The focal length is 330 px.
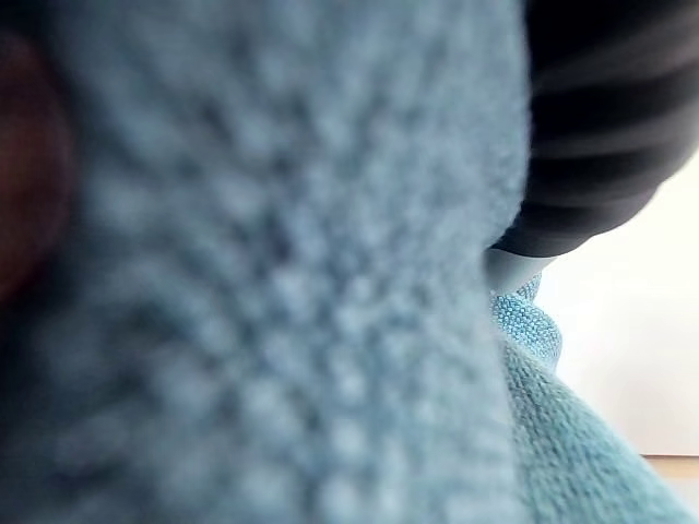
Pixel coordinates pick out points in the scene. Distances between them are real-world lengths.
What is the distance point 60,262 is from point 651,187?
10.9cm

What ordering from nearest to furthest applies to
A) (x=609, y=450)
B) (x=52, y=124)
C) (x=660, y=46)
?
(x=52, y=124) → (x=660, y=46) → (x=609, y=450)

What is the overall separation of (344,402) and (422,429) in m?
0.014

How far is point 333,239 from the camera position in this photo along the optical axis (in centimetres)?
4.2

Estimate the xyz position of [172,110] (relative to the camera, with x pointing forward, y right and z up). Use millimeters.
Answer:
(29, -16, 14)

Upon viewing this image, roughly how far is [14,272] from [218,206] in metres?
0.016

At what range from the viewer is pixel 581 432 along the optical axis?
0.065m

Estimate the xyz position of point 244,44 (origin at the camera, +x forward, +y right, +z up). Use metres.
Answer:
(0.031, -0.011, 0.021)

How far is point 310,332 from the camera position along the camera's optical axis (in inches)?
1.63

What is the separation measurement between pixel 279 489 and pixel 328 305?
2.4cm

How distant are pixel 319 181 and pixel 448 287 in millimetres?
27

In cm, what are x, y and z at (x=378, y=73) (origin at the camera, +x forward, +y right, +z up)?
(4.1, 0.2, 2.5)

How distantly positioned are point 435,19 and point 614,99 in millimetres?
38

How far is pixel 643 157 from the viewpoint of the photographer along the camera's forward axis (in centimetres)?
6.8

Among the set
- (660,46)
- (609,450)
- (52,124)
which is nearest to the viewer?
(52,124)

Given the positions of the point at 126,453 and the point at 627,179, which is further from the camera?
the point at 627,179

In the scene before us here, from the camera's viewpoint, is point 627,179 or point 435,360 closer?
point 435,360

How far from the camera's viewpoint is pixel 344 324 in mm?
44

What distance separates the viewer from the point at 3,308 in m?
0.030

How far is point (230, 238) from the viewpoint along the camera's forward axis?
1.41 inches

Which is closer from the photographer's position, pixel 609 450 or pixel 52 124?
pixel 52 124

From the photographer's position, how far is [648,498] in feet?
0.208

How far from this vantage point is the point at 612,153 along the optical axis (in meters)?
0.065
